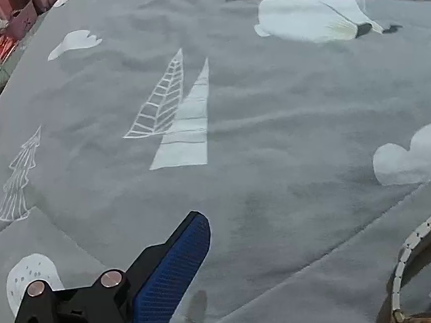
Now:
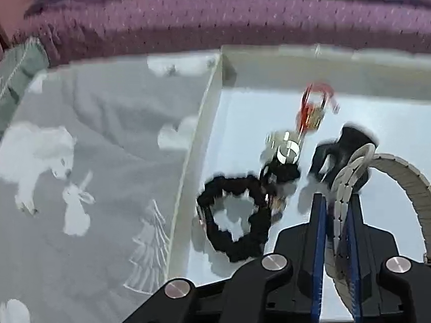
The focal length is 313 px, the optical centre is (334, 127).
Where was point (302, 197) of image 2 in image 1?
out of view
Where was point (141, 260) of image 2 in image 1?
out of view
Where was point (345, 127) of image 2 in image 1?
out of view
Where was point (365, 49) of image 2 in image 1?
out of view
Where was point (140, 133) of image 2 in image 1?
out of view
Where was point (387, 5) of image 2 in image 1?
out of view
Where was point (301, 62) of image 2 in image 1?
out of view
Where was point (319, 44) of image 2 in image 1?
out of view
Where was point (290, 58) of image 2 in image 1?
out of view
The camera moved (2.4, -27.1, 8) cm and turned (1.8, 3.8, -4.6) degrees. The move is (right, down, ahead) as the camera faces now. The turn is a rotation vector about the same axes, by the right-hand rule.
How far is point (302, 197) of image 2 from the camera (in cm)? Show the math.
Match in image 1: out of view, so can't triangulate
Depth ≈ 25.5 cm
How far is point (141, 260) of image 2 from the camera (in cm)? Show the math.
Match in image 1: out of view, so can't triangulate
Depth ≈ 19.8 cm
